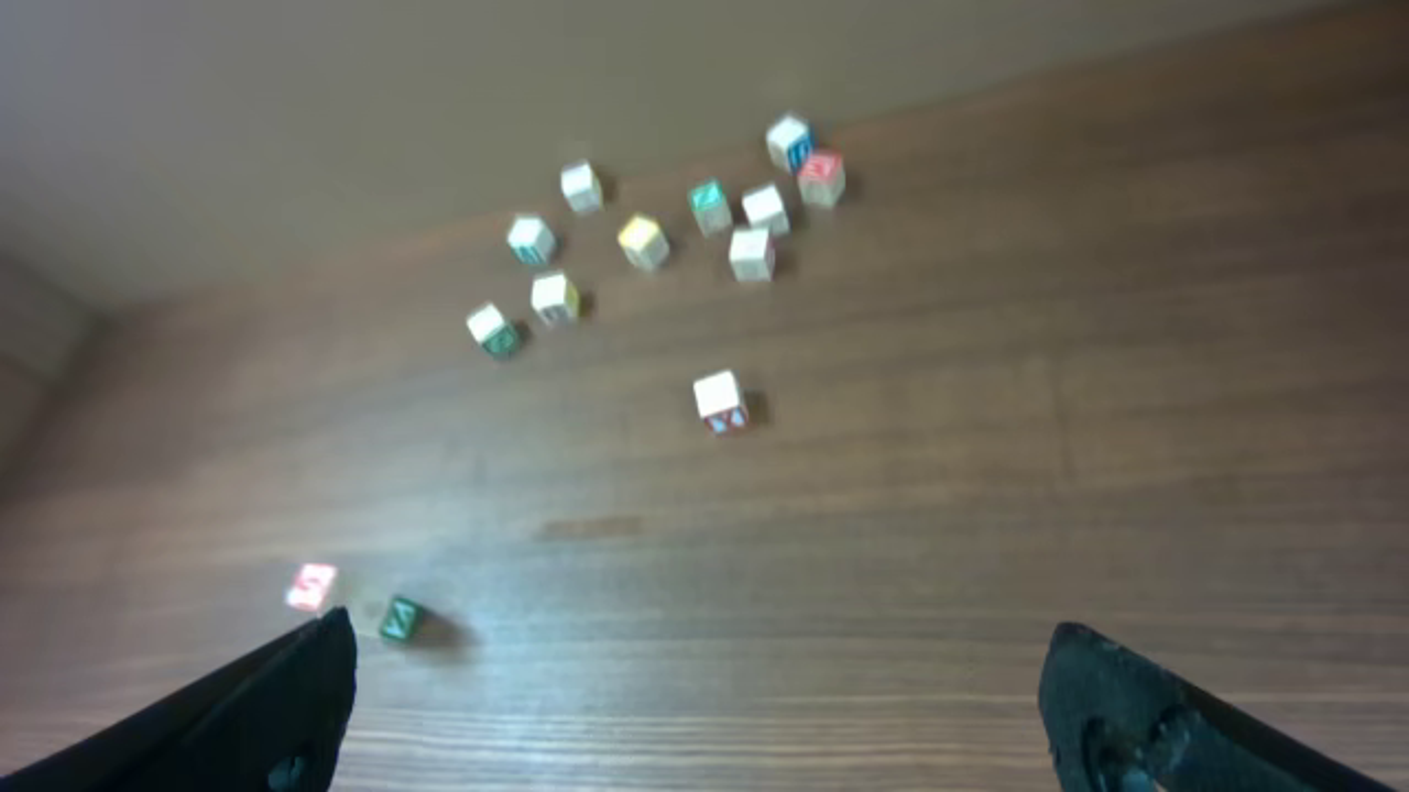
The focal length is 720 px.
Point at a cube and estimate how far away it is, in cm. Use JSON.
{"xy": [789, 133], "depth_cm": 64.5}
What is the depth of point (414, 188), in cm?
75.4
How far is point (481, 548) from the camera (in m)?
0.56
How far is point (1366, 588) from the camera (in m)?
0.37
